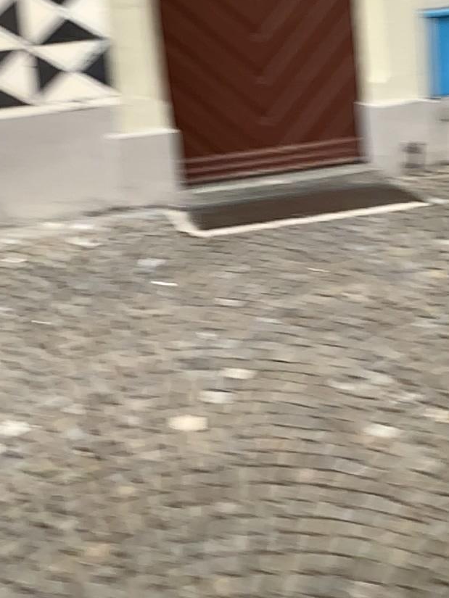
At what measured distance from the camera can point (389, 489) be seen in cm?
291

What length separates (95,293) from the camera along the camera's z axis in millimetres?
4513

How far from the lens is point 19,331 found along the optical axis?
167 inches

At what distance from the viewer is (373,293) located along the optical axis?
13.7 feet

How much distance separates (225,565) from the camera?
2.69 m

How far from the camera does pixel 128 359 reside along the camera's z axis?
12.7 feet

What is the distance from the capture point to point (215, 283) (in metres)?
4.45

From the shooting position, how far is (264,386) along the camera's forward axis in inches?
139

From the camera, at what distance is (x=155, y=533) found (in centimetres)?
285
